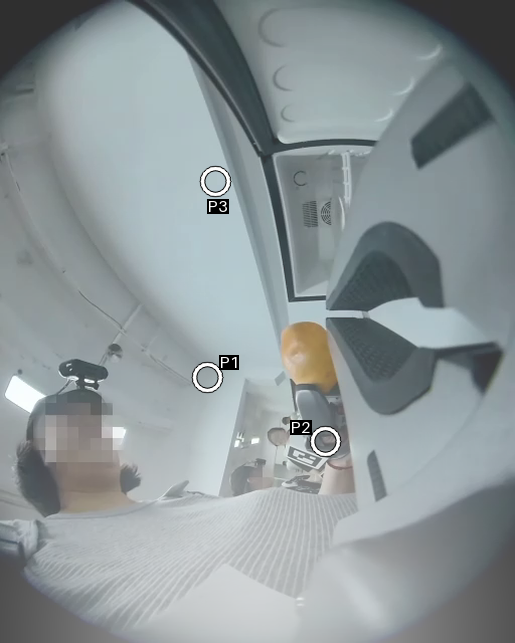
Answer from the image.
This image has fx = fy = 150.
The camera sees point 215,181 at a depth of 680 mm.
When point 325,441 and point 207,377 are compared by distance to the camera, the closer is point 325,441.
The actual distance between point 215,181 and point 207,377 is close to 2885 mm.
